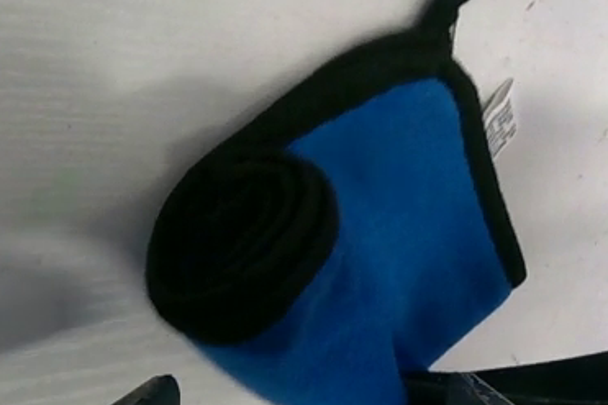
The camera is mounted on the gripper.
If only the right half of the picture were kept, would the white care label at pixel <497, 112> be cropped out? no
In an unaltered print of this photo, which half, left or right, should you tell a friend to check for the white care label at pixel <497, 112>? right
